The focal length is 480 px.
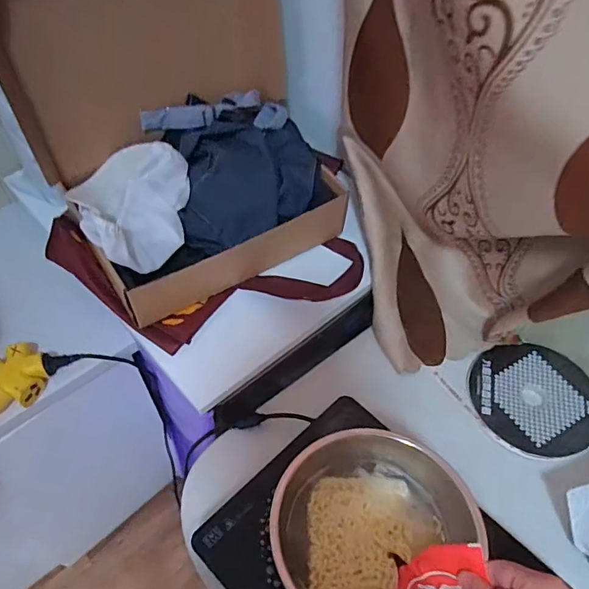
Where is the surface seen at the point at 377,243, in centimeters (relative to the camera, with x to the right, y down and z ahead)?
(11.9, -6.8, 74.6)

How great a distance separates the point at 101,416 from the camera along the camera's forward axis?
4.388ft

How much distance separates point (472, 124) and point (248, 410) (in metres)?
0.45

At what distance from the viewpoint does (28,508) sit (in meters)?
1.28

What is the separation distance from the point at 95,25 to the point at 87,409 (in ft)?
3.28

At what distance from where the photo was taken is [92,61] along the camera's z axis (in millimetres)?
674

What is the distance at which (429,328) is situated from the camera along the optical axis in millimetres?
770

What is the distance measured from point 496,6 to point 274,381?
49.1cm

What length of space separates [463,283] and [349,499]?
42.4 cm

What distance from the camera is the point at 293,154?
77.8 cm

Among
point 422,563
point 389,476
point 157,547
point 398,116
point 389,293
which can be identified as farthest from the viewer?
point 157,547

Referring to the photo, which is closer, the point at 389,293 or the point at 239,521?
the point at 239,521

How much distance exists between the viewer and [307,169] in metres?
0.78

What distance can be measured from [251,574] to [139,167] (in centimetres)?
56.2

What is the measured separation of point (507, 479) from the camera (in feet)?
2.08

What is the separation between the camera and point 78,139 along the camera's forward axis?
71.1 cm

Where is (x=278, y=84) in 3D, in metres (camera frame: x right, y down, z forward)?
(-0.031, -0.324, 0.824)

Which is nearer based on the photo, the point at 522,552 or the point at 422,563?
the point at 422,563

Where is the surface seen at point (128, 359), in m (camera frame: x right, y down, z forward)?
(-0.279, 0.111, 0.773)

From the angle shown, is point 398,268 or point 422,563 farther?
point 398,268

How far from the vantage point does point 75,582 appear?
1049mm

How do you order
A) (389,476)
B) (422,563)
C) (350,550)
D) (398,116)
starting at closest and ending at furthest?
(422,563), (350,550), (389,476), (398,116)

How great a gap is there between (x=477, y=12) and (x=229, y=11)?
0.41 meters
